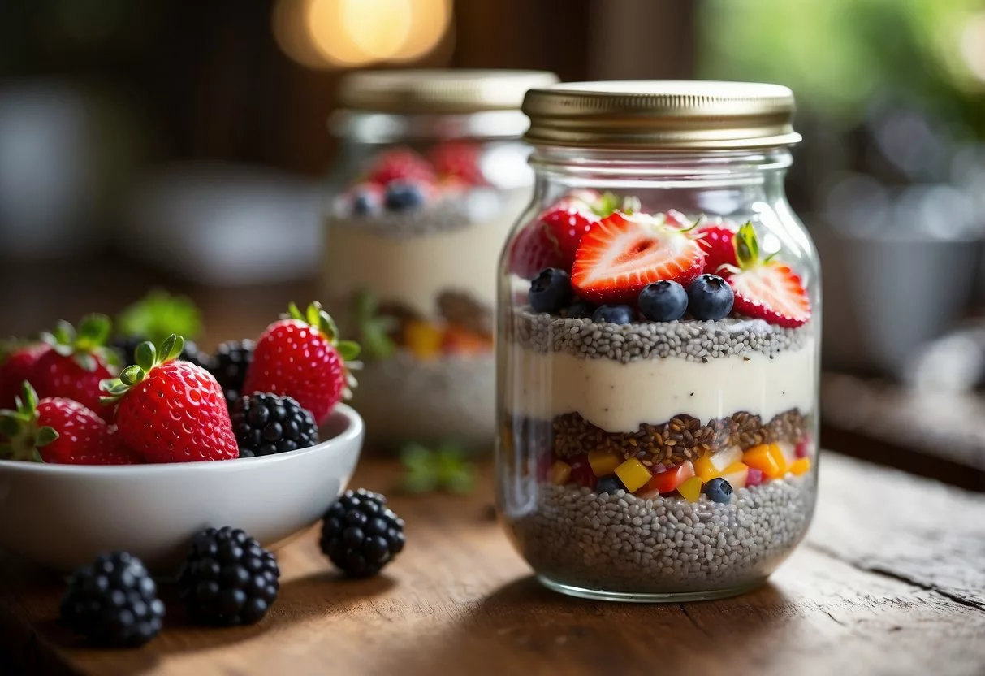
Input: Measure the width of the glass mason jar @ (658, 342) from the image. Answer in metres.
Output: 0.085
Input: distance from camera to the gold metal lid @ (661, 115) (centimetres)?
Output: 49.5
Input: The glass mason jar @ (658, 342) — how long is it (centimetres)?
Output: 13.7
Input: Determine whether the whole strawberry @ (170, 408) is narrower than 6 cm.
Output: yes
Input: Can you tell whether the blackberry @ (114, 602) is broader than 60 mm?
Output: no
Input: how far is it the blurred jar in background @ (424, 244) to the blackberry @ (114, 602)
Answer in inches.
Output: 8.6
